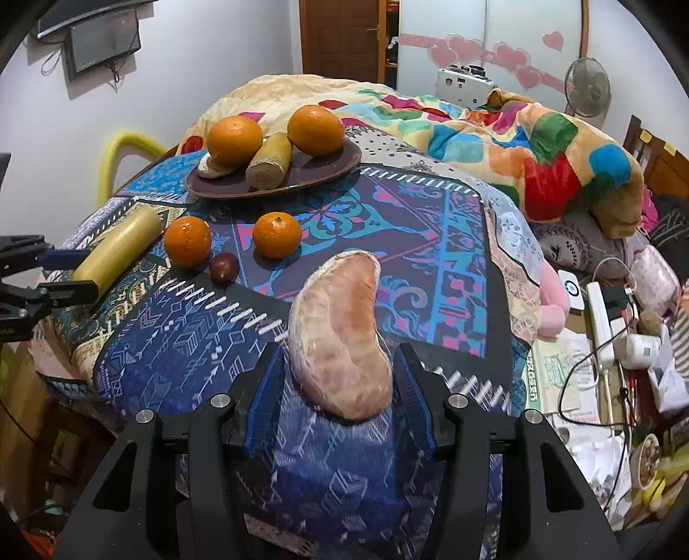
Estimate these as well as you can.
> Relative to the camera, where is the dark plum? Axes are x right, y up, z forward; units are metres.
(-0.070, 0.011, 0.156)
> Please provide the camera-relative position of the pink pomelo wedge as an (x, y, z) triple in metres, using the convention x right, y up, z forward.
(0.003, -0.024, 0.114)
